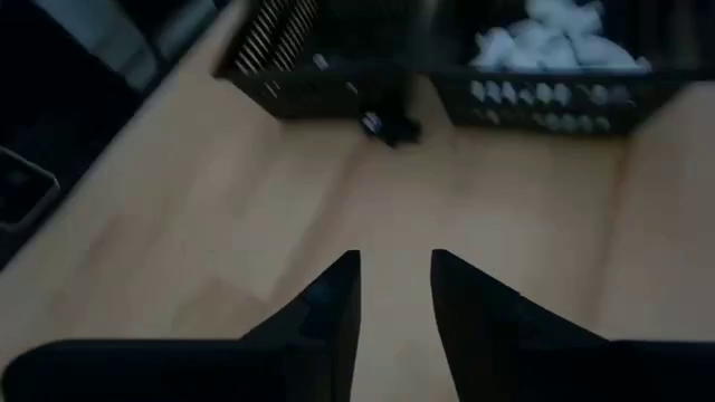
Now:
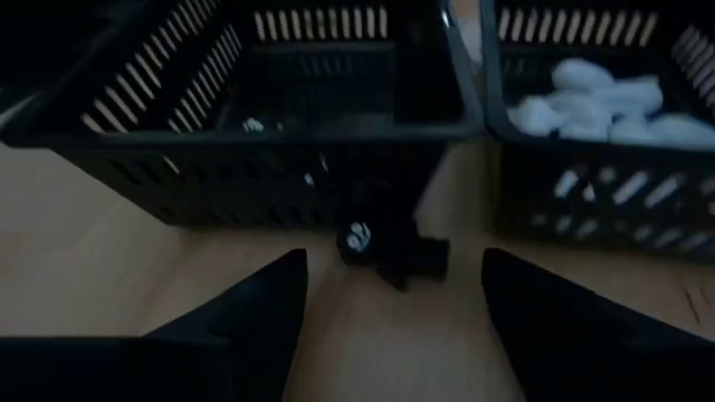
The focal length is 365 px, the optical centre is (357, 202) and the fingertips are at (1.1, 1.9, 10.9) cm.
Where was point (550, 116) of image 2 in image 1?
[507, 41]
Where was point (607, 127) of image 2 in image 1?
[539, 49]
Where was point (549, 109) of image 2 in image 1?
[507, 36]
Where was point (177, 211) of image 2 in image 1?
[282, 112]
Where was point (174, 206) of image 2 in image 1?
[281, 109]
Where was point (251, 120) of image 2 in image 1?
[317, 54]
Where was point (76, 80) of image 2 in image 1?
[232, 43]
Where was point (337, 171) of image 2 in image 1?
[359, 86]
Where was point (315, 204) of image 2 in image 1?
[347, 102]
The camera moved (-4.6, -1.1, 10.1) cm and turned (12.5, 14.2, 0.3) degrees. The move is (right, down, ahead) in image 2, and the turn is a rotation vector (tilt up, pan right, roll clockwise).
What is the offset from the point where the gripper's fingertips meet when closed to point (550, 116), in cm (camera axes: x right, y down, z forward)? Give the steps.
Match in image 1: (507, 41)
Lens distortion: small
Without the rotation = (507, 41) rotated by (-12.5, -14.2, -0.3) degrees = (402, 136)
Disparity in x = 402 − 550 = -148 px
Pixels from centre = 402 − 357 = 45 px
Depth = (focal length × move right − pixels from centre × move ahead) ÷ disparity = (365 × (-4.6) − 45 × 10.1) ÷ (-148) = (-1679 − 454.5) ÷ (-148) = -2133.5 ÷ (-148) = 14.4 cm
Right of the camera = (x − centre x) × depth ÷ focal length = (550 − 357) × 14.4 ÷ 365 = 7.6 cm
Down from the camera = (y − centre y) × depth ÷ focal length = (116 − 202) × 14.4 ÷ 365 = -3.4 cm
From the fingertips = (right, down, depth) − fingertips = (7.6, -3.4, 14.4) − (1.1, 1.9, 10.9) = (6.5, -5.3, 3.5) cm
Between the fingers? no
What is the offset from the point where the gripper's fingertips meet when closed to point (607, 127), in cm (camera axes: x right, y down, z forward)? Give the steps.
Match in image 1: (539, 49)
Lens distortion: small
Without the rotation = (539, 49) rotated by (-12.5, -14.2, -0.3) degrees = (429, 144)
Disparity in x = 429 − 607 = -178 px
Pixels from centre = 429 − 357 = 72 px
Depth = (focal length × move right − pixels from centre × move ahead) ÷ disparity = (365 × (-4.6) − 72 × 10.1) ÷ (-178) = (-1679 − 727.2) ÷ (-178) = -2406.2 ÷ (-178) = 13.5 cm
Right of the camera ≈ 9.4 cm
Down from the camera ≈ -2.8 cm
From the fingertips = (right, down, depth) − fingertips = (9.4, -2.8, 13.5) − (1.1, 1.9, 10.9) = (8.3, -4.7, 2.6) cm
Between the fingers? no
